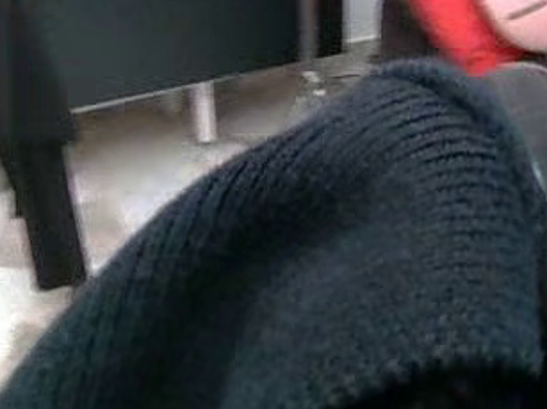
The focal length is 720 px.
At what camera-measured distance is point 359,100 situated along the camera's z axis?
6.4 centimetres

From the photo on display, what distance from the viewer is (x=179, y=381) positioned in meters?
0.070

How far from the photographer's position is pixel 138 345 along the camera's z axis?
0.223 feet

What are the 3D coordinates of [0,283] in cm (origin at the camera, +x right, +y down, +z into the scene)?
(-47.6, 13.7, 133.2)

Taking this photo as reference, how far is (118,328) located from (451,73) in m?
0.038

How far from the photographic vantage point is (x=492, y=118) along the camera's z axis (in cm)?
6.1

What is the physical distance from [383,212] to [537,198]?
0.047 feet

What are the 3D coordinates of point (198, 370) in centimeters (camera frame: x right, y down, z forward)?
(-0.7, 1.5, 6.9)

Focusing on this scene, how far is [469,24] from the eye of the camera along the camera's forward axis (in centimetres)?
116.7

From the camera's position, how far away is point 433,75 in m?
0.066

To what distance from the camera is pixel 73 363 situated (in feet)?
0.224

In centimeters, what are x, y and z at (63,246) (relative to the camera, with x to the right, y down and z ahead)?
(-33.6, 6.6, 120.8)

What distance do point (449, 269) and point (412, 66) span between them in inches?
0.83

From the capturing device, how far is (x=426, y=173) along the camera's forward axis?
0.194 ft

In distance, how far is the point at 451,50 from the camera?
3.895 ft
